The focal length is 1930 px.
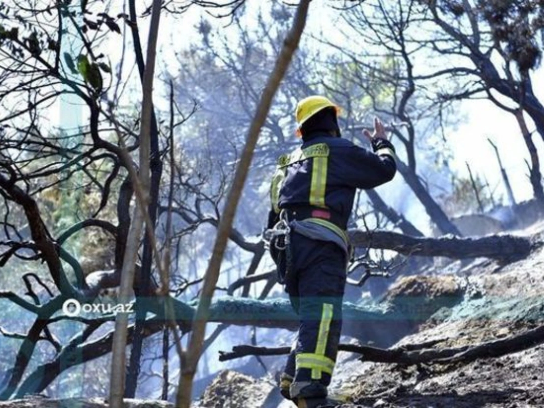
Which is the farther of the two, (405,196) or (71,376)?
(405,196)

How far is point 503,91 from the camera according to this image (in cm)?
2843

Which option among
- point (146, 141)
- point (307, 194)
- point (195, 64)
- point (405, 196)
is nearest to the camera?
point (146, 141)

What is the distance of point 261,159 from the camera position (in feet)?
147

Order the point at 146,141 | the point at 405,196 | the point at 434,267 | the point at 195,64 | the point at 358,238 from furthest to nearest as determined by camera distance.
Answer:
the point at 405,196 > the point at 195,64 > the point at 434,267 > the point at 358,238 > the point at 146,141

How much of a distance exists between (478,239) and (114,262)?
5.01m

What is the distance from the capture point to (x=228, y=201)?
8.45 feet

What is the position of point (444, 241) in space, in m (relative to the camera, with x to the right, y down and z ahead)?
(1.99, 0.44, 22.28)

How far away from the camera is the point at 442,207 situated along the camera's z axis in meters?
50.6

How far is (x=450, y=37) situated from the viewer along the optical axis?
30.5 metres

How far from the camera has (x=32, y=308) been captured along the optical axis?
1499 cm

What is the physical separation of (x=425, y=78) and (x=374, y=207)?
9.68ft

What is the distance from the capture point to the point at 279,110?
45.3 m

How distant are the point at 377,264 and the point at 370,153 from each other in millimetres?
9304

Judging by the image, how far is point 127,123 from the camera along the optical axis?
52.8ft

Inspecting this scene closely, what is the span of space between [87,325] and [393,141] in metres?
34.1

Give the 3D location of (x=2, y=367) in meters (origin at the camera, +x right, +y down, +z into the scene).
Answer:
(-4.51, 2.74, 32.30)

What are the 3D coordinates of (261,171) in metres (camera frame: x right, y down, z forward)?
(-0.28, -0.87, 51.05)

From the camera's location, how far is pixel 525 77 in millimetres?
24716

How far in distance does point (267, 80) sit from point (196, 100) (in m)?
12.1

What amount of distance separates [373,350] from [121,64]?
21.5 ft

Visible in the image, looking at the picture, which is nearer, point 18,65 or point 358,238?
point 18,65
